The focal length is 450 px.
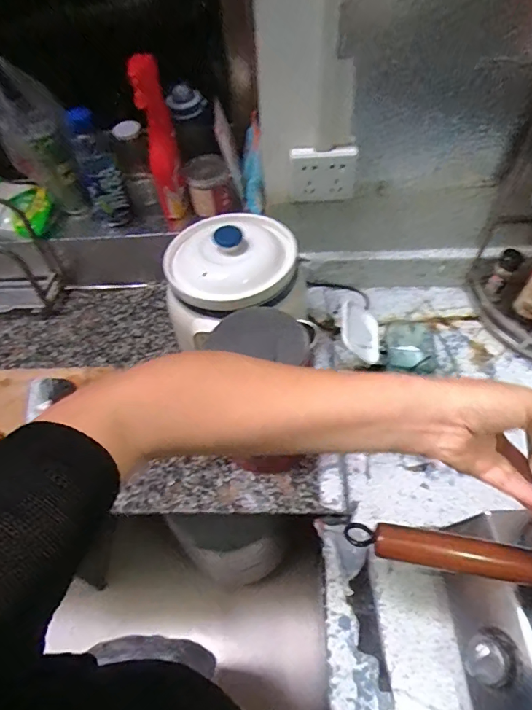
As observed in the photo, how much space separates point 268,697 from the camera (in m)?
1.12

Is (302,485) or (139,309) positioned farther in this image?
(139,309)

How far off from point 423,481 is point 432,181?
1.656 feet

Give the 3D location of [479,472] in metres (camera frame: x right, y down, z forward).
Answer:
(0.147, 0.081, 0.307)

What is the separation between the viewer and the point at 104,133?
2.722ft

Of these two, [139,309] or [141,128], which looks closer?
[141,128]

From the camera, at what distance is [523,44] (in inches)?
24.31

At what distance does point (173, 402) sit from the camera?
28.6 centimetres

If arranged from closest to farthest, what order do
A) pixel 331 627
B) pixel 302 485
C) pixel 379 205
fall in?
1. pixel 331 627
2. pixel 302 485
3. pixel 379 205

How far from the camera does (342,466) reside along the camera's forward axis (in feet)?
2.29

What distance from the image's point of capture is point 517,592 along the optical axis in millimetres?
511

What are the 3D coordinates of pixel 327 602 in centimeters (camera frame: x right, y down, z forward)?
(8.1, 32.7, 58.9)

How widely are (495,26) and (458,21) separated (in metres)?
0.06

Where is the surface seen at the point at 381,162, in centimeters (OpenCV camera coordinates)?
(19.1, -31.9, 73.7)

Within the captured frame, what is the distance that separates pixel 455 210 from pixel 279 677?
1.17 metres

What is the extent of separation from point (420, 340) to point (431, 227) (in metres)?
0.22

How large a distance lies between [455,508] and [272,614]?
0.77 m

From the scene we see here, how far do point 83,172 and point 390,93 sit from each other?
0.54m

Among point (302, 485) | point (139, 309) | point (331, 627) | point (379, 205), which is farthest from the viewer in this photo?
point (139, 309)

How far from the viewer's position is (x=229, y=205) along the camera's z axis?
867 mm

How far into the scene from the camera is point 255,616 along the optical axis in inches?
48.08

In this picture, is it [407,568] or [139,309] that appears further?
[139,309]

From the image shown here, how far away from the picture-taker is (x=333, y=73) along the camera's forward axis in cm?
61.8
